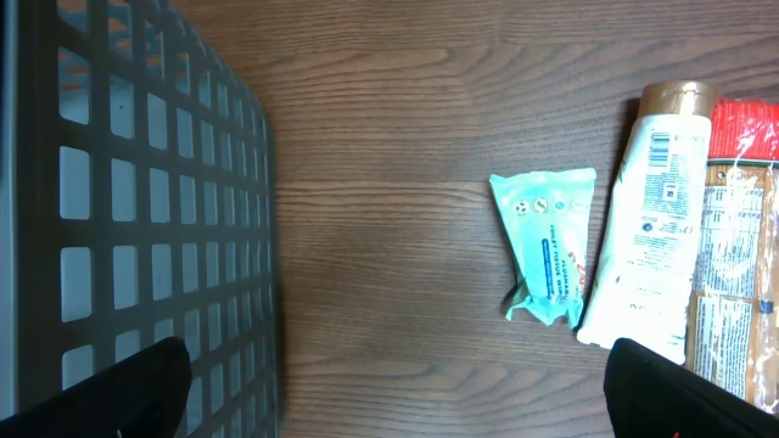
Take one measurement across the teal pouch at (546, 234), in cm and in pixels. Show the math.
True size ≈ 12.2 cm
Edges: (542, 171), (552, 323)
Size in the image = √((552 − 542)² + (323 − 171)²) = 152 px
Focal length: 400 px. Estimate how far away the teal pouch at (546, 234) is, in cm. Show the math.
Distance = focal length × true size ÷ size in the image = 400 × 12.2 ÷ 152 = 32.1 cm
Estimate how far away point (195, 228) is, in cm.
22.1
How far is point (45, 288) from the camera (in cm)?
12.5
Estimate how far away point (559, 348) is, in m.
0.337
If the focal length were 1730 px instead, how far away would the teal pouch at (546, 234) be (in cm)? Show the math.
Distance = focal length × true size ÷ size in the image = 1730 × 12.2 ÷ 152 = 138.9 cm
